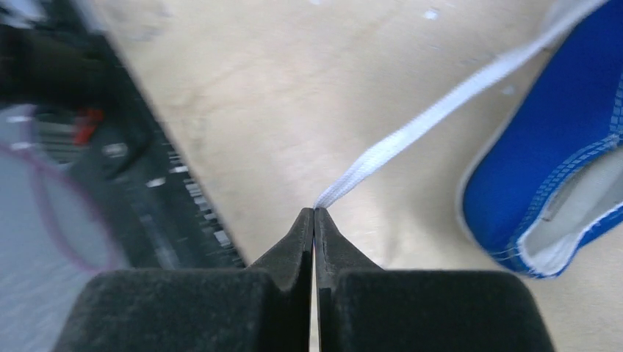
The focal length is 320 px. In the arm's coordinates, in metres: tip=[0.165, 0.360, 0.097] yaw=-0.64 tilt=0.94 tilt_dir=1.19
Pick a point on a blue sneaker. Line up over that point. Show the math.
Blue sneaker: pixel (539, 203)
Going straight down, the gripper lands at: (357, 201)
Offset right in the image ≈ 0.101 m
Offset up in the image ≈ 0.004 m
Image right, in the arm's axes = (cos(yaw), sin(yaw)) = (cos(-0.64), sin(-0.64)) = (0.802, -0.597)
Image up, in the arm's axes = (-sin(yaw), cos(yaw)) = (0.597, 0.802)
Move = offset right · image right + offset up · image up = 0.101 · (0.802, -0.597) + 0.004 · (0.597, 0.802) = (0.083, -0.057) m
New position = tip + move = (0.165, 0.360) + (0.083, -0.057) = (0.248, 0.303) m
Distance to move = √(0.083² + (-0.057)²) = 0.101 m
Lined up already (within 0.02 m)? 0.101 ≥ 0.02, so no
